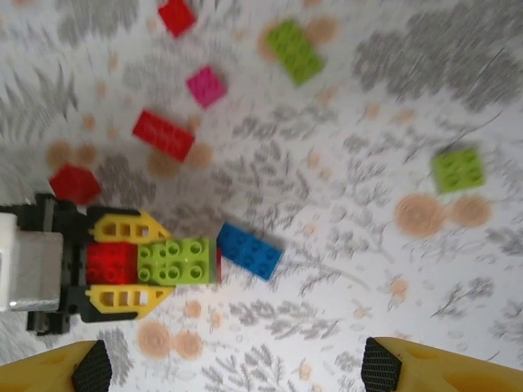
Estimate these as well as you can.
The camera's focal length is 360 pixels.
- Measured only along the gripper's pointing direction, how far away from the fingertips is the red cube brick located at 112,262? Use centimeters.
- about 15.6cm
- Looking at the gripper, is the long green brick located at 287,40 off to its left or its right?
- right
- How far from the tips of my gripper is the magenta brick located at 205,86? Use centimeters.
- about 32.3cm
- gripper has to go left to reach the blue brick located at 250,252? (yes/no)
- no
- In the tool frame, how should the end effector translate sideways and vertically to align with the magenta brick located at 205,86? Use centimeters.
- left: 2.5cm / up: 4.1cm
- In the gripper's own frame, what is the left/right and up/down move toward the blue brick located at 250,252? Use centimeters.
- right: 1.9cm / down: 10.1cm
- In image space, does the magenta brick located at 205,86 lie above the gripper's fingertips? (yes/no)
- yes
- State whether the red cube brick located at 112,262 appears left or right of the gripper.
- left
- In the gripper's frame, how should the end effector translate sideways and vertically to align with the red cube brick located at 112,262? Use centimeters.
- left: 8.8cm / down: 6.7cm
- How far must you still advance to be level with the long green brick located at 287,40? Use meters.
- about 0.324m
